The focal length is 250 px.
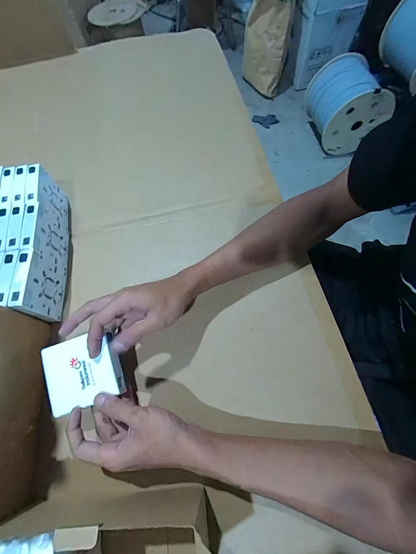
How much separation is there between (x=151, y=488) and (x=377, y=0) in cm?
194.9

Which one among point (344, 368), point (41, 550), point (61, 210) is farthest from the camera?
point (61, 210)

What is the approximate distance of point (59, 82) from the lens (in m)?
0.68

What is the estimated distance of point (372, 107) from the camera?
4.090 feet

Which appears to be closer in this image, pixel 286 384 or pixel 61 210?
pixel 286 384

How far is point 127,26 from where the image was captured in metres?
1.63

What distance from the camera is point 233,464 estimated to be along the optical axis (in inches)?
10.34

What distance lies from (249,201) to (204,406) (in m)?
0.35

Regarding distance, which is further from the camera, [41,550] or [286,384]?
[286,384]

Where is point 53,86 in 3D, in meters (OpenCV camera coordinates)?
(-0.423, -0.523, 0.684)

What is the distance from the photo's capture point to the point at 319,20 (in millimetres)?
1401

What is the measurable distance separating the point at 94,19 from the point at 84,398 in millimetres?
2256

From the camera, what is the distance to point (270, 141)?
1512 millimetres

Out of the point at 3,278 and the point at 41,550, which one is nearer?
the point at 41,550

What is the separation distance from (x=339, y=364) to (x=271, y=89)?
192.9 cm

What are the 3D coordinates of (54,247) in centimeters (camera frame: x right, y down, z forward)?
(-25.6, -4.9, 41.6)

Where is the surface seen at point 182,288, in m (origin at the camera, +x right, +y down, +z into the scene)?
(-0.034, 0.015, 0.330)

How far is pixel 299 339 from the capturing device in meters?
0.38

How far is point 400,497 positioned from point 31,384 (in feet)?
1.40

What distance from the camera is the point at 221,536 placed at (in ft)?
0.94

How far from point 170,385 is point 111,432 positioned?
0.09 meters

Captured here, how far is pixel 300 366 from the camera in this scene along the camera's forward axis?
0.36m

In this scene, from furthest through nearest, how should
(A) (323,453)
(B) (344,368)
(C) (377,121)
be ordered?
(C) (377,121) > (B) (344,368) > (A) (323,453)
